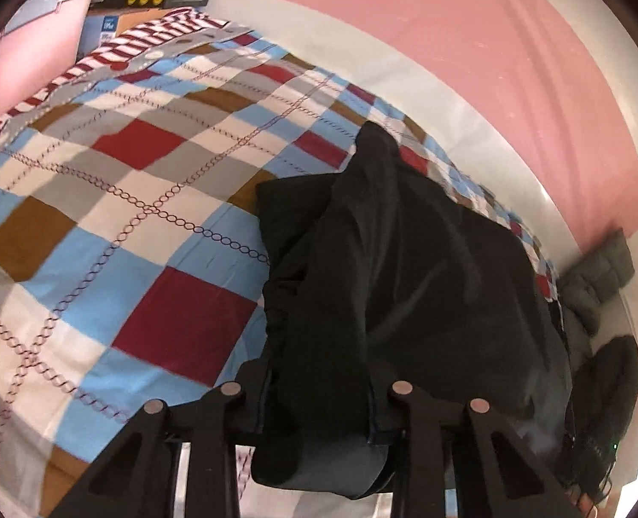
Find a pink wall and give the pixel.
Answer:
(468, 41)

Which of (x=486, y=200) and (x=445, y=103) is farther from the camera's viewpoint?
(x=486, y=200)

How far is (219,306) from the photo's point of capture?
0.169m

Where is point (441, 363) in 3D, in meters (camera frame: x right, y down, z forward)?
(0.093, 0.078, 0.173)

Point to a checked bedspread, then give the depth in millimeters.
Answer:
(148, 241), 161 millimeters

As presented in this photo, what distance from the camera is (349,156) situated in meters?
0.367

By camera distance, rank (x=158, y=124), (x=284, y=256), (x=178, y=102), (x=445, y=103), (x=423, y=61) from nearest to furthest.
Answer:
(x=284, y=256), (x=158, y=124), (x=178, y=102), (x=423, y=61), (x=445, y=103)

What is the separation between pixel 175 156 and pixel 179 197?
5.5cm

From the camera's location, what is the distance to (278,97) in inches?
13.78

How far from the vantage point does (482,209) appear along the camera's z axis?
0.563 m

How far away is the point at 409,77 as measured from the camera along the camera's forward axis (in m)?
0.493

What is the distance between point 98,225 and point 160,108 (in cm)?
17.8

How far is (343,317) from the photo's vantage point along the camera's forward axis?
112 mm

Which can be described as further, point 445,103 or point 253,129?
point 445,103

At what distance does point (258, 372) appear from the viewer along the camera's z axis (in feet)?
0.294

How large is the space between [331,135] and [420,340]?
1.048ft

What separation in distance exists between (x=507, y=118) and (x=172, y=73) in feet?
2.431

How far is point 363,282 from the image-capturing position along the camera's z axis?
13.1 centimetres

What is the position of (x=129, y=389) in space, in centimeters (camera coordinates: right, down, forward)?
(-11.0, 7.4, 10.9)
